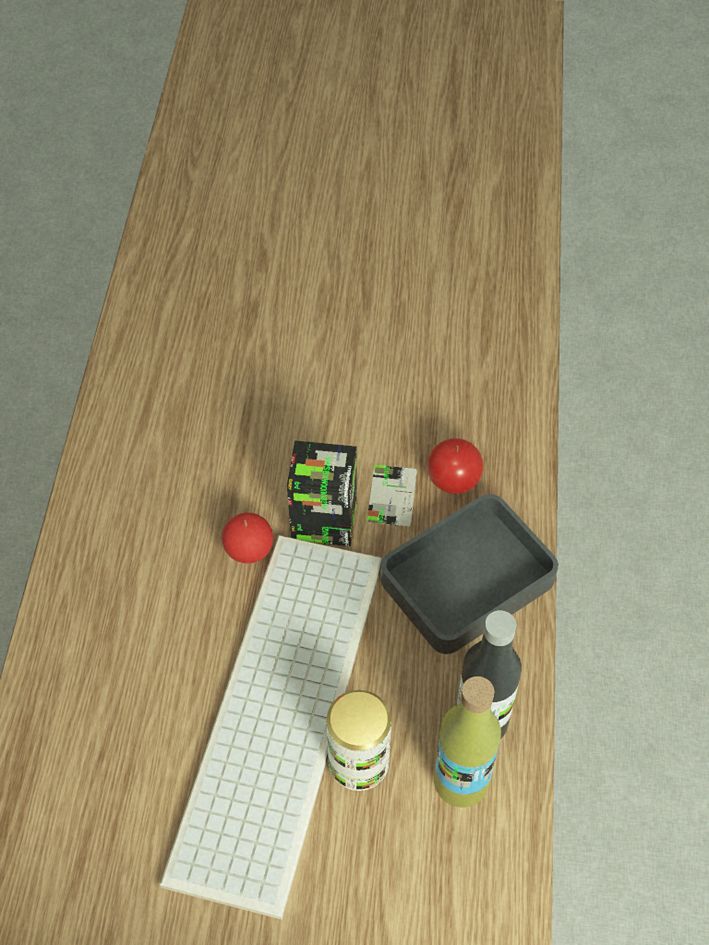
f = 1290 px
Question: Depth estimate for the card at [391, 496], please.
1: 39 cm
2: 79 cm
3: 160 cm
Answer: 3

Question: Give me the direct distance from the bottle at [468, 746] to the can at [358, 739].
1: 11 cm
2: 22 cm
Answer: 1

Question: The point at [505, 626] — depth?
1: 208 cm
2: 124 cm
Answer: 2

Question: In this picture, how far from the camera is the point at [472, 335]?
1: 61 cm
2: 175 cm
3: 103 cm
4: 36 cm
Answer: 2

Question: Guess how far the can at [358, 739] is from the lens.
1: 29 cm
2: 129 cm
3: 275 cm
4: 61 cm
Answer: 2

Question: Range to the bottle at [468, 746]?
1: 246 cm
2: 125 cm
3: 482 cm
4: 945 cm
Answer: 2

